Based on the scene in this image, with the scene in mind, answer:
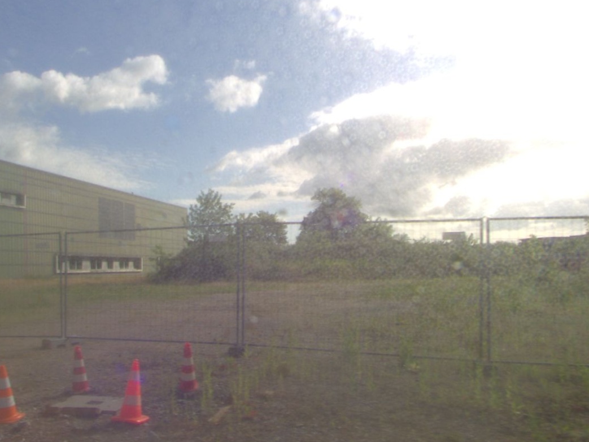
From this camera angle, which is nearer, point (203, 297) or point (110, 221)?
point (203, 297)

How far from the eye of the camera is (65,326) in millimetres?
12205

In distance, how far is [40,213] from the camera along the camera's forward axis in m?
49.6

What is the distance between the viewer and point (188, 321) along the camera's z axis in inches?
522

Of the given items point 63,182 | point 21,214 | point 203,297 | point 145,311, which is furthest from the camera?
point 63,182

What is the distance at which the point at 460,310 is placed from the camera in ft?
55.8

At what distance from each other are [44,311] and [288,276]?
3490 cm

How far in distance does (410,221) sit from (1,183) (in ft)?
149

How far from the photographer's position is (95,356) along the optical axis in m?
8.20

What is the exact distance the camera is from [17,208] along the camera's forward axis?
46439mm

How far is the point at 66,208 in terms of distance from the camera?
53697mm

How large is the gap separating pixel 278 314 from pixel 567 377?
9.65 metres

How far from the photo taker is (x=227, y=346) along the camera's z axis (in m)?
9.36

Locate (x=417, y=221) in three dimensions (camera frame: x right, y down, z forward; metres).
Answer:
(1.68, 0.02, 7.93)

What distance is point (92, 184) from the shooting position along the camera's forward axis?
5858cm

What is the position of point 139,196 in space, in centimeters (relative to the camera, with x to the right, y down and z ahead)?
(-1981, -301, 6911)

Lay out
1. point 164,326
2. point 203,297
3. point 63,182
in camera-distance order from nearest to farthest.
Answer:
point 164,326 → point 203,297 → point 63,182

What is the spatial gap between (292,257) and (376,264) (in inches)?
390

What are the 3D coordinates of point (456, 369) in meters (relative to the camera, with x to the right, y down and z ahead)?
(2.12, 1.91, 7.49)

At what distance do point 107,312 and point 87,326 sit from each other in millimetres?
4033

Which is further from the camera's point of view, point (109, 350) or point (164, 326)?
point (164, 326)

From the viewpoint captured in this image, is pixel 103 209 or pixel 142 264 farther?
pixel 142 264

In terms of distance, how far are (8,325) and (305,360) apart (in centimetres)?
851
